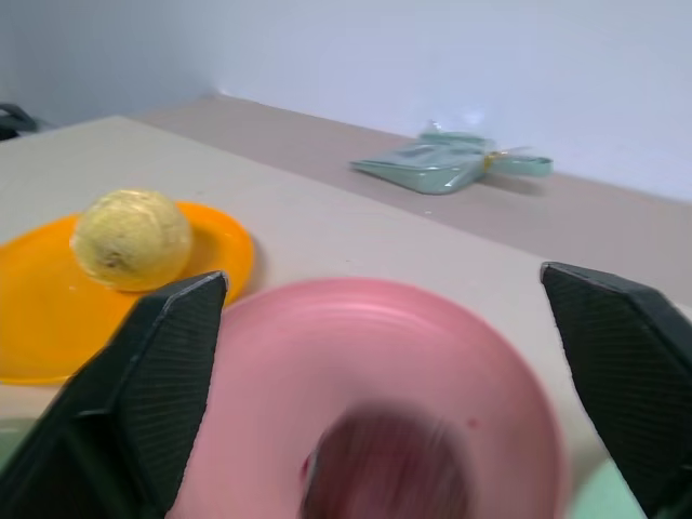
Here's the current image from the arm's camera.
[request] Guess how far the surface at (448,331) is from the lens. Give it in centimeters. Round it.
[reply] 25
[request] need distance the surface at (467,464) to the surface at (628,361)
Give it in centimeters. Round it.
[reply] 14
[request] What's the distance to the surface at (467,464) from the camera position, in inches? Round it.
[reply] 7
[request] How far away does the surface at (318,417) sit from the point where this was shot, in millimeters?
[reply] 214
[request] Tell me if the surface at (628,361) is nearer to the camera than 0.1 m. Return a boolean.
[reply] True
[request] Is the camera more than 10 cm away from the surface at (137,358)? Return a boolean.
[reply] False
